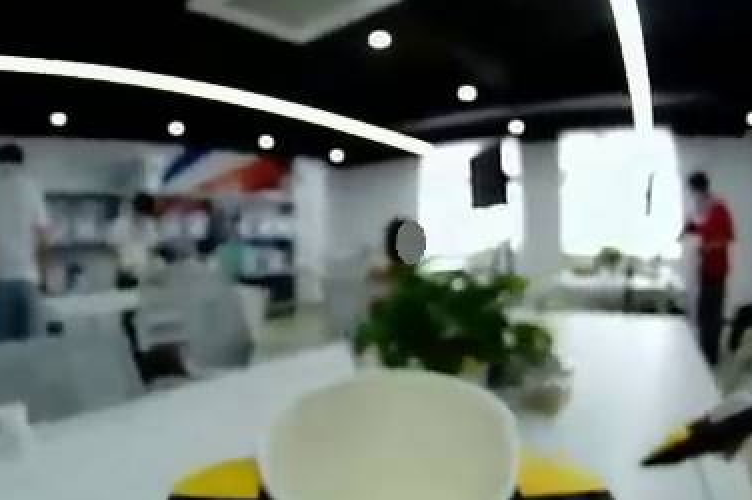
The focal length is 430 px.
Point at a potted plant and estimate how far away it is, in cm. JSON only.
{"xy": [451, 323], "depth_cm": 69.8}
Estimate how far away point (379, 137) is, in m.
5.354
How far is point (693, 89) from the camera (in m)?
3.265
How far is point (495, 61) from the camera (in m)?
3.622
